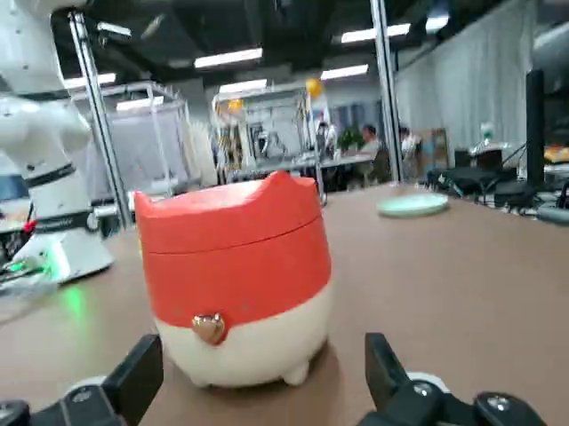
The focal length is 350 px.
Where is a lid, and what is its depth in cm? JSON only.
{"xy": [244, 213], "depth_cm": 24.9}
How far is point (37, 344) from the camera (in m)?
0.47
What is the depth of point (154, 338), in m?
0.14
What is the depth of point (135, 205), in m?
0.29
